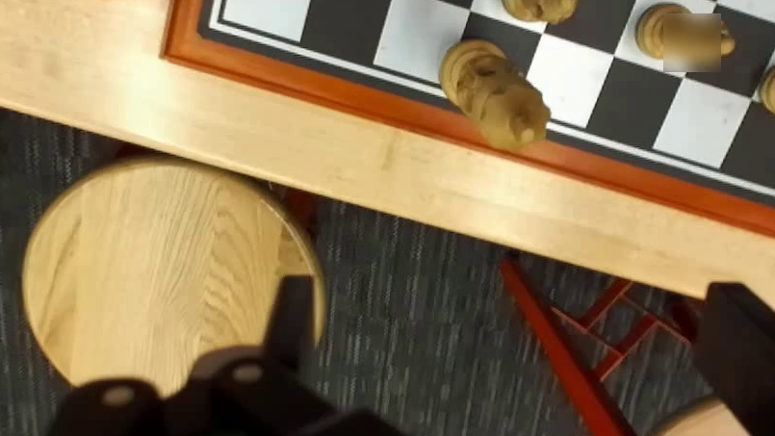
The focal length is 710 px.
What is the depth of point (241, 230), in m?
0.747
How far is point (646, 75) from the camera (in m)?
0.370
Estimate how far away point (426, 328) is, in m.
1.438
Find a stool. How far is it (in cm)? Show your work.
Location: (168, 266)
Edge pixels: (23, 305), (309, 239)
Size in the image = sqrt((309 - 23)**2 + (305 - 239)**2) = 294 px
Physical size ~ 32.6 cm
Distance from the camera = focal length * physical size / size in the image = 710 * 32.6 / 294 = 78.7 cm
